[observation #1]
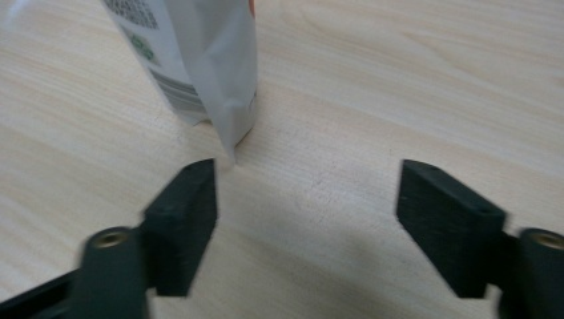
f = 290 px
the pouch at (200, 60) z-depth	3.6 inches
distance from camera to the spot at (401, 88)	6.3 inches
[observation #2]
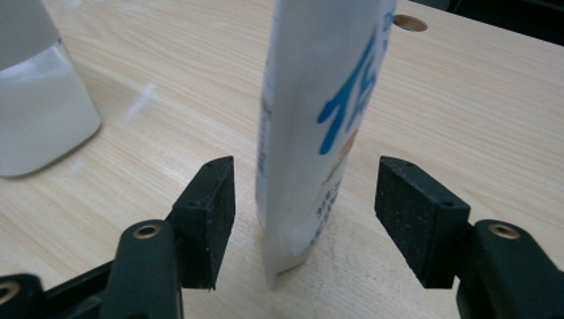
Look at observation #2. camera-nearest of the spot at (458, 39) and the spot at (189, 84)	the spot at (189, 84)
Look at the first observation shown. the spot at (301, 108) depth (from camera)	6.1 inches
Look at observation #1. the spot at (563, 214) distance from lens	4.9 inches
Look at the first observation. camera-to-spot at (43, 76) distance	6.6 inches
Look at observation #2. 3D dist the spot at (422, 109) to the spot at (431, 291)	6.4 inches
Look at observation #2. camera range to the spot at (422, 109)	10.3 inches
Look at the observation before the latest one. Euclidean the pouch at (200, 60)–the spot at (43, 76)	5.4 inches
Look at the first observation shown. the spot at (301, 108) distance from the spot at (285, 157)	1.2 inches
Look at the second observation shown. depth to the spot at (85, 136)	7.8 inches
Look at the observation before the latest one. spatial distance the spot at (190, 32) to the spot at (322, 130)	3.3 inches
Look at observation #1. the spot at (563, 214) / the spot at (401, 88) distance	3.6 inches
